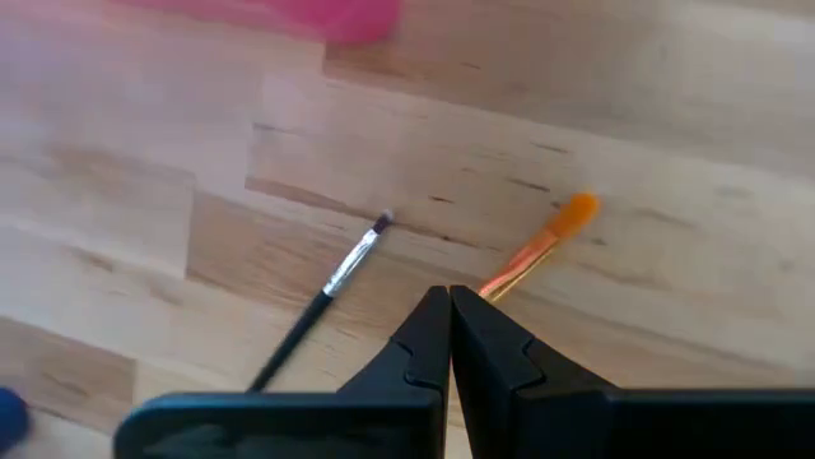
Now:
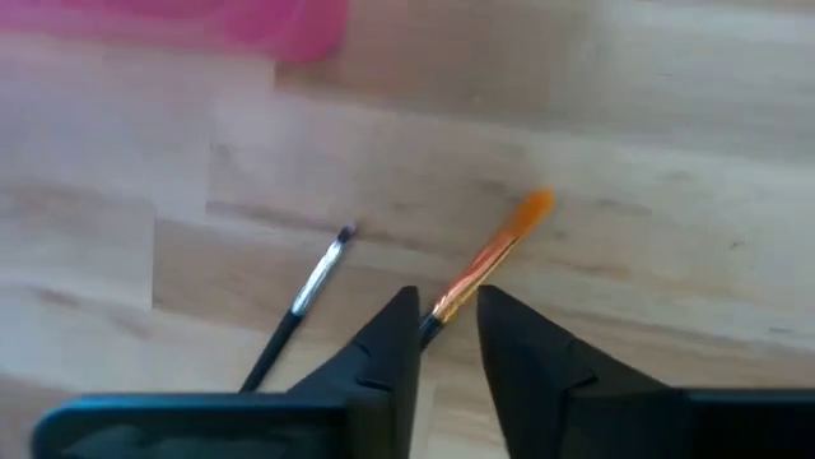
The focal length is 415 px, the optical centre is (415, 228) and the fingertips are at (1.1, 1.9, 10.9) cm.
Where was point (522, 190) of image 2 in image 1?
[567, 193]
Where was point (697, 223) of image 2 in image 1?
[744, 242]
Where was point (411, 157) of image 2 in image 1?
[457, 150]
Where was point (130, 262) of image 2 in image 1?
[166, 231]
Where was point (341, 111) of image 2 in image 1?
[390, 99]
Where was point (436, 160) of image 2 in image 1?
[481, 155]
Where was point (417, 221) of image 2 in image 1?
[455, 214]
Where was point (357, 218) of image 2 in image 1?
[395, 207]
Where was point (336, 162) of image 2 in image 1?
[380, 149]
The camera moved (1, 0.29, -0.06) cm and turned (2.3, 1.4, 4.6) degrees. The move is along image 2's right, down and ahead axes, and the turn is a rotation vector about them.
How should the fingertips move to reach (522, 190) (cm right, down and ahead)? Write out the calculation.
Same point in image 1: (567, 193)
Lens distortion: small
Corrected for the turn = (567, 193) rotated by (-2.3, -1.4, -4.6) degrees = (553, 198)
Shift in x = 553 - 522 = 31 px
Pixels from centre = 553 - 415 = 138 px
Depth = (focal length × move right - pixels from centre × move ahead) / shift = (415 × 1 - 138 × (-0.06)) / 31 = (415 - (-8.28)) / 31 = 423.28 / 31 = 13.7 cm
Right of the camera = (x - centre x) × depth / focal length = (522 - 415) × 13.7 / 415 = 3.5 cm
Down from the camera = (y - centre y) × depth / focal length = (190 - 228) × 13.7 / 415 = -1.3 cm
From the fingertips = (right, down, depth) - fingertips = (3.5, -1.3, 13.7) - (1.1, 1.9, 10.9) = (2.4, -3.2, 2.8) cm
Between the fingers? no
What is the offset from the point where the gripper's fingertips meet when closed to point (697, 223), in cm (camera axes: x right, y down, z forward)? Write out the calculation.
Same point in image 1: (744, 242)
Lens distortion: small
Corrected for the turn = (744, 242) rotated by (-2.3, -1.4, -4.6) degrees = (729, 233)
Shift in x = 729 - 697 = 32 px
Pixels from centre = 729 - 415 = 314 px
Depth = (focal length × move right - pixels from centre × move ahead) / shift = (415 × 1 - 314 × (-0.06)) / 32 = (415 - (-18.84)) / 32 = 433.84 / 32 = 13.6 cm
Right of the camera = (x - centre x) × depth / focal length = (697 - 415) × 13.6 / 415 = 9.2 cm
Down from the camera = (y - centre y) × depth / focal length = (223 - 228) × 13.6 / 415 = -0.2 cm
From the fingertips = (right, down, depth) - fingertips = (9.2, -0.2, 13.6) - (1.1, 1.9, 10.9) = (8.1, -2.1, 2.7) cm
Between the fingers? no
